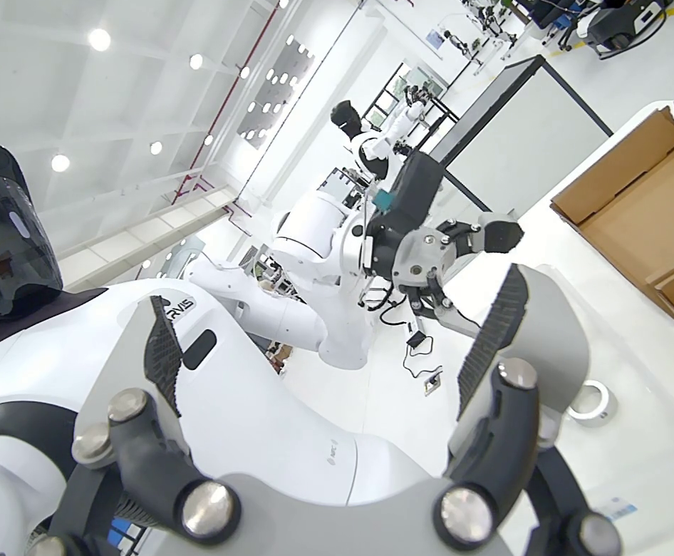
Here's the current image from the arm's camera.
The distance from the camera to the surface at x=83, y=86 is 3.56 m.
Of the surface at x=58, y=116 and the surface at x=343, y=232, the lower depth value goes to the surface at x=343, y=232.
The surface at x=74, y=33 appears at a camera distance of 3.11 m.
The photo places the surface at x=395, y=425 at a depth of 2.01 m.
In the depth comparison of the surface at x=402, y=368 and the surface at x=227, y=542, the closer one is the surface at x=227, y=542.
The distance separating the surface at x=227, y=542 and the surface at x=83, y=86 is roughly 4.89 m.
